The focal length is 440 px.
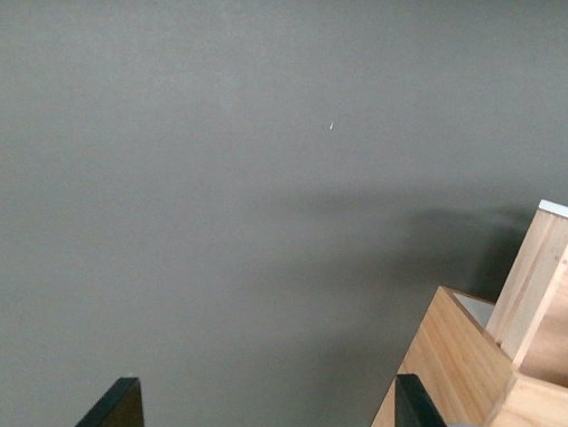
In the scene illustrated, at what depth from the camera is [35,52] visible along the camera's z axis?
1.657 feet

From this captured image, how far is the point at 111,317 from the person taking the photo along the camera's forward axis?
23.11 inches

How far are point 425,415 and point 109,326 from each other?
55.8 cm

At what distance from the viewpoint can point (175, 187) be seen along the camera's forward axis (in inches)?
21.29

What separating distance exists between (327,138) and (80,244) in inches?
13.44

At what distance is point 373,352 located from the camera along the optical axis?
1.956ft

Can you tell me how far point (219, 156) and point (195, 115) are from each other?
53 millimetres

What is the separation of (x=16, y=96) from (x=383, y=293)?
0.507 m

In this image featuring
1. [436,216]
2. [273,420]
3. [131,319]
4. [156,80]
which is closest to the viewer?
[156,80]

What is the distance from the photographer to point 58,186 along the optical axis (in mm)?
543

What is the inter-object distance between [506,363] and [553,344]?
112 mm

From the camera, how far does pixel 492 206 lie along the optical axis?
54.2 cm

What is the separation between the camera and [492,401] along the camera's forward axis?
38.3 cm

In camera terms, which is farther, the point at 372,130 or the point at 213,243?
the point at 213,243

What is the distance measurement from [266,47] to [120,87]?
0.174m

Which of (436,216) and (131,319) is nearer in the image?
(436,216)

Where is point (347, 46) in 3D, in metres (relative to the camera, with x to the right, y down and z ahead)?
(0.072, -0.188, 0.498)

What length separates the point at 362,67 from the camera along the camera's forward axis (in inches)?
19.80

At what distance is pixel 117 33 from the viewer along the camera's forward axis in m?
0.498

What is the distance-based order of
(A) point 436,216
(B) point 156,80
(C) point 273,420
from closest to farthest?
(B) point 156,80, (A) point 436,216, (C) point 273,420

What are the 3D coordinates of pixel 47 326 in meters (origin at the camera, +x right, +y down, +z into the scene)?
(-0.323, 0.155, 0.592)

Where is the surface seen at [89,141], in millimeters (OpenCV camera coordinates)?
(-232, -85, 528)
